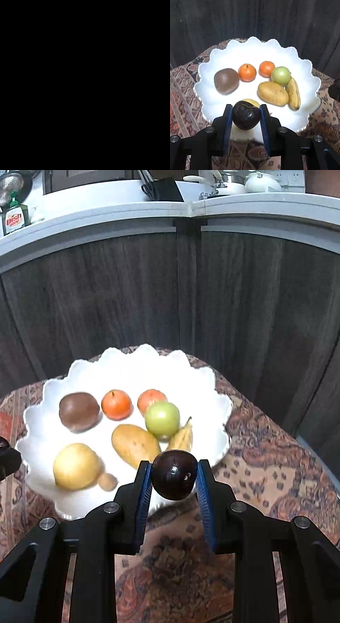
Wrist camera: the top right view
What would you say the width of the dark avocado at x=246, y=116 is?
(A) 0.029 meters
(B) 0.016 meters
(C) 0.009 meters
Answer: (A) 0.029 meters
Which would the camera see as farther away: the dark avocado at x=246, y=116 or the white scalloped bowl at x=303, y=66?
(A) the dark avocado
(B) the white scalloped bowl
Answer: (B) the white scalloped bowl
